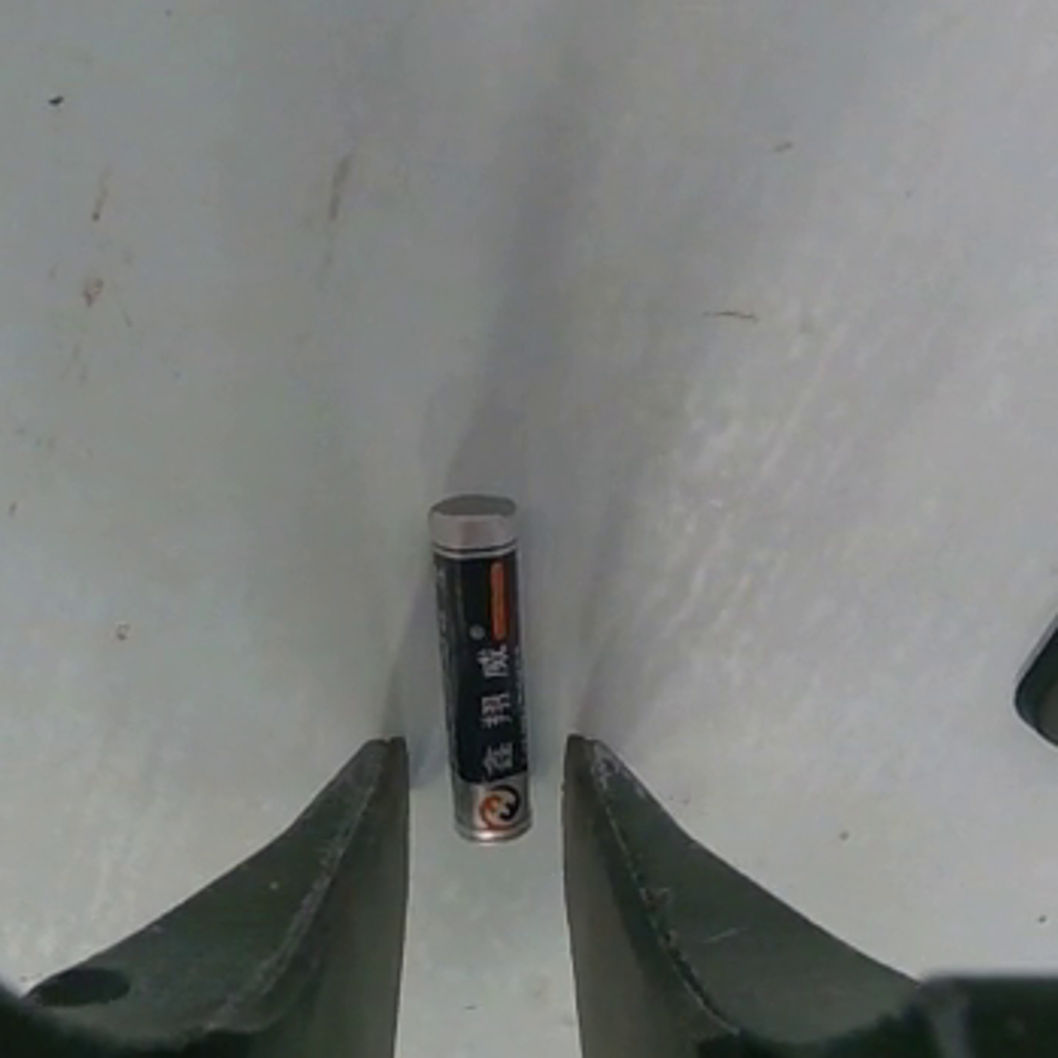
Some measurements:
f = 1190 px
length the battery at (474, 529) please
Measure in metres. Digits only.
0.044
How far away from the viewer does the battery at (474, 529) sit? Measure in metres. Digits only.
0.138
